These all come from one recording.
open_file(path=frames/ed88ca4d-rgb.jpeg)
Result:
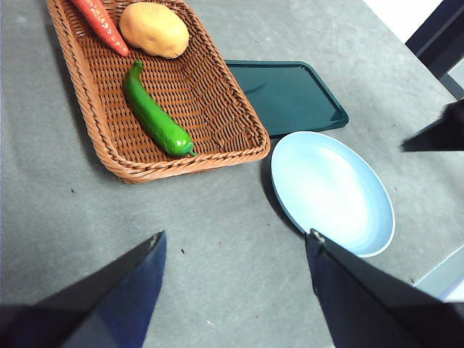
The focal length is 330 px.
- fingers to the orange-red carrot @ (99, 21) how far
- approx. 376 mm
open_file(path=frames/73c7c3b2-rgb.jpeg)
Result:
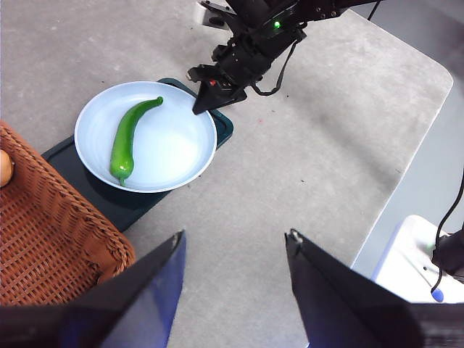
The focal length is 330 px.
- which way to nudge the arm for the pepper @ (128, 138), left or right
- left
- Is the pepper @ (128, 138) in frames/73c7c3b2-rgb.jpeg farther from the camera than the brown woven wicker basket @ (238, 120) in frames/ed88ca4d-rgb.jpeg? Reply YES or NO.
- YES
